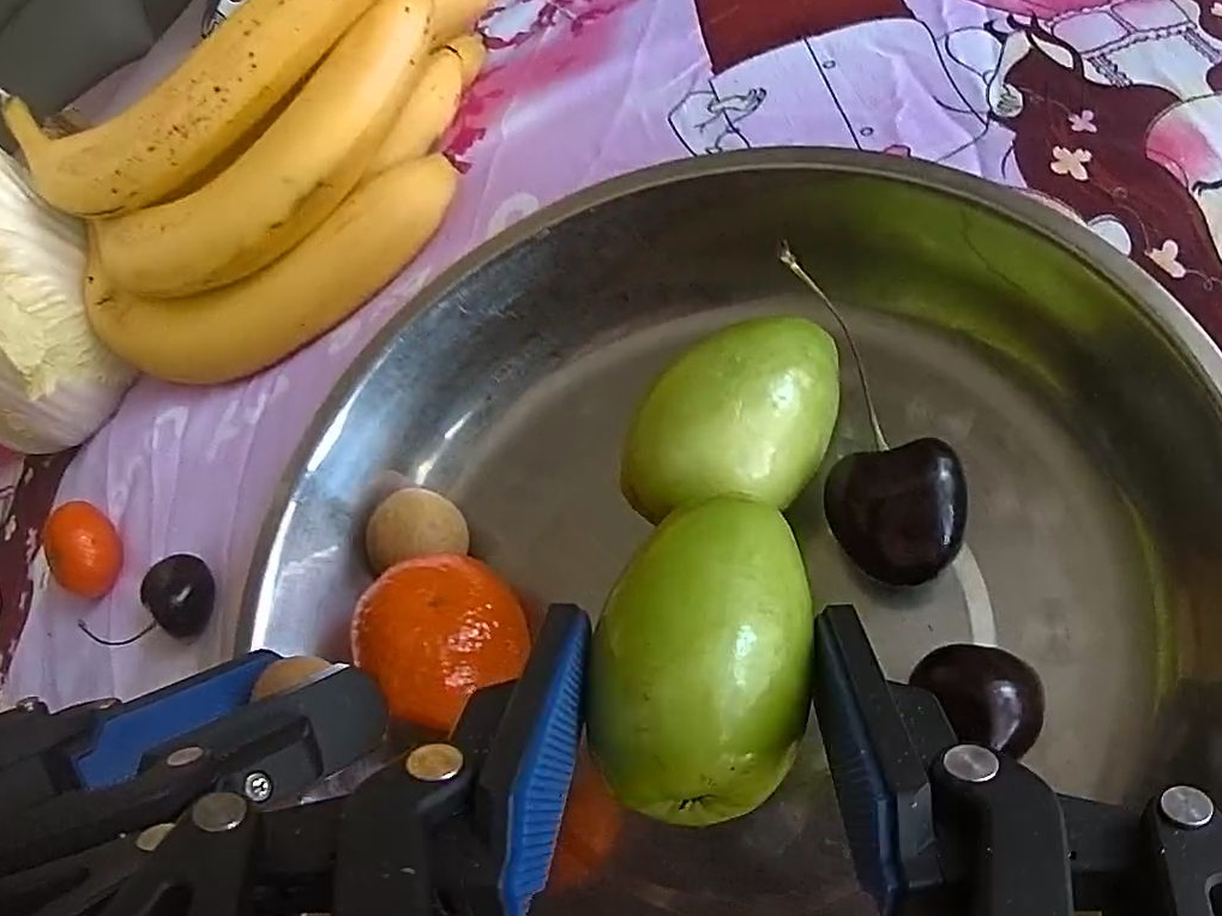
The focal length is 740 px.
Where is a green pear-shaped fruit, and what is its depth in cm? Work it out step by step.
Pixel: (702, 646)
Opposite edges: (591, 662), (812, 662)
Span in the image = 812 - 591 = 221 px
Physical span: about 3.4 cm
Depth = focal length * physical span / span in the image = 740 * 3.4 / 221 = 11.4 cm
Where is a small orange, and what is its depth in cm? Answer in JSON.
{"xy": [435, 631], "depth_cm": 14.3}
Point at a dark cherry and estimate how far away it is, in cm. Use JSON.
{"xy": [988, 691], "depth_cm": 12.0}
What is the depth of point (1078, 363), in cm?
14.7
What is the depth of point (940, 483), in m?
0.137
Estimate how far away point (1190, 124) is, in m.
0.176
